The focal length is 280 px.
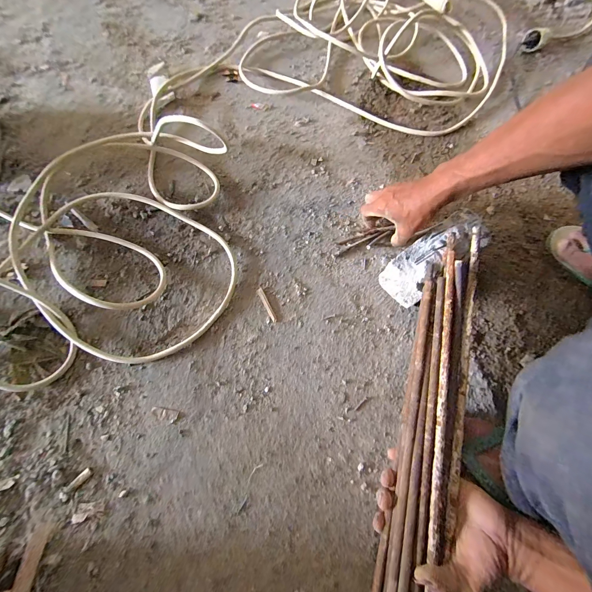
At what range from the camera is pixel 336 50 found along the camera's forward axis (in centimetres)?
69.0

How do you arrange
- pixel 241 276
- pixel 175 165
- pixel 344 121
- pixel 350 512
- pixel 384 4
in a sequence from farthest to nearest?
pixel 384 4 > pixel 344 121 > pixel 175 165 > pixel 241 276 > pixel 350 512

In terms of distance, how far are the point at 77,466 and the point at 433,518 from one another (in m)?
0.447

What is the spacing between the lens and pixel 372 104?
2.128 feet

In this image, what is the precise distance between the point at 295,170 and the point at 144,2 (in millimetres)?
664

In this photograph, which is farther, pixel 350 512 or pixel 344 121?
pixel 344 121

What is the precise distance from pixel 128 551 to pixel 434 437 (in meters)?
0.394

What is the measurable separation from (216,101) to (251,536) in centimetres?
79.3

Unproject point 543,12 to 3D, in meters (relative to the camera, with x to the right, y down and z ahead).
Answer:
(0.705, -0.808, 0.806)

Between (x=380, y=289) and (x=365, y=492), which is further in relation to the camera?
(x=380, y=289)

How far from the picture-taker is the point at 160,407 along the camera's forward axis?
402 mm

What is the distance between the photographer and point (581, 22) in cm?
79.4

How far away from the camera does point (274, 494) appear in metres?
0.371

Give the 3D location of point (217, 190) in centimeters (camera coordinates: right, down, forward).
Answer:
(-15.0, -20.0, 53.8)

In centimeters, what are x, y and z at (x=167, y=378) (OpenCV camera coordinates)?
(-19.0, 12.2, 41.8)

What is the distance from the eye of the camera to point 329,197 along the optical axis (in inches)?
21.75

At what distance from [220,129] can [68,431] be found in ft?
1.962

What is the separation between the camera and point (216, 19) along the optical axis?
0.732 meters

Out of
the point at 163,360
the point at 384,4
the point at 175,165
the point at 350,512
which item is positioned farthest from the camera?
the point at 384,4

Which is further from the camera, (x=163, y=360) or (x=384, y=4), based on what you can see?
(x=384, y=4)

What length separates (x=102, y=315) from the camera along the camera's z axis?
44.9 centimetres

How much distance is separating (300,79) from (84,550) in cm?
90.8

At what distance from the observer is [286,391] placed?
42.4cm
